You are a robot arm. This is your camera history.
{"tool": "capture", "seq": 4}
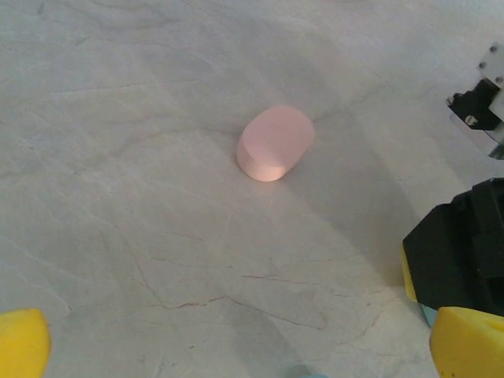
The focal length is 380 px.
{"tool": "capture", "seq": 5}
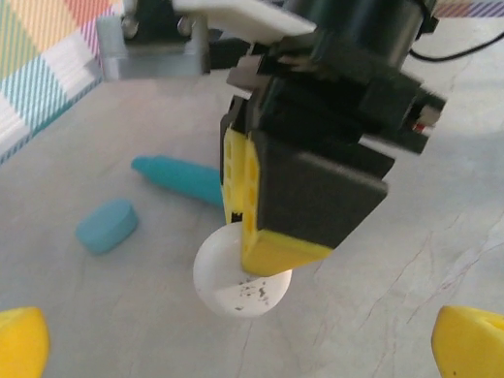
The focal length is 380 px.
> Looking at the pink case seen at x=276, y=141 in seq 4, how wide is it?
4.1 cm
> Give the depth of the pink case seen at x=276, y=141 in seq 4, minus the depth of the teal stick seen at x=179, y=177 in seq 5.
-12.9 cm
